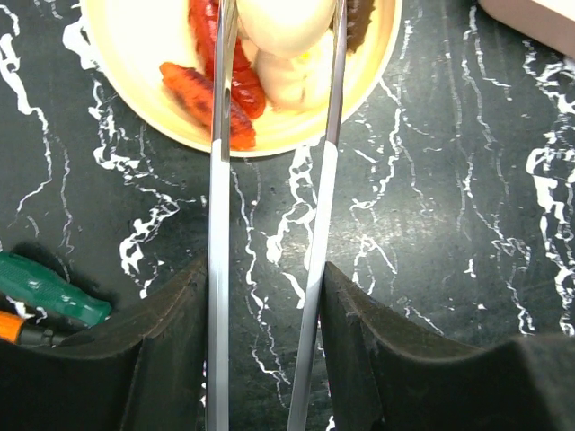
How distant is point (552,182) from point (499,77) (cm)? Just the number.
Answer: 9.4
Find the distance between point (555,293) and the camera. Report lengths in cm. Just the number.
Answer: 33.0
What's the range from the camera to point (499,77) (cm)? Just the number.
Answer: 29.6
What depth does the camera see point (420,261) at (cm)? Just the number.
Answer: 31.1
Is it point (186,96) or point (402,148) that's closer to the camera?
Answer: point (186,96)
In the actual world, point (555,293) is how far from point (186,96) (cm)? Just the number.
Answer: 33.1
